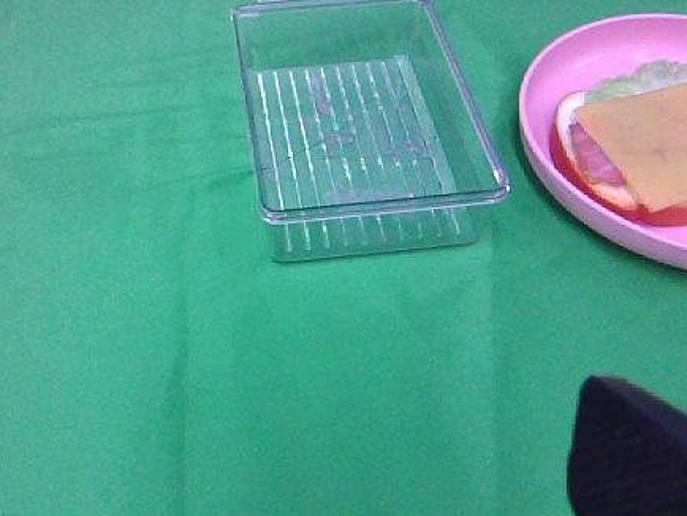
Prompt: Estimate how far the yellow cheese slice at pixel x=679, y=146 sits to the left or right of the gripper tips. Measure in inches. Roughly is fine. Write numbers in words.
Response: Right by ten inches.

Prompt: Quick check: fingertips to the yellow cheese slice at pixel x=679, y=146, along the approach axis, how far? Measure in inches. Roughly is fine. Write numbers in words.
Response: Thirteen inches.

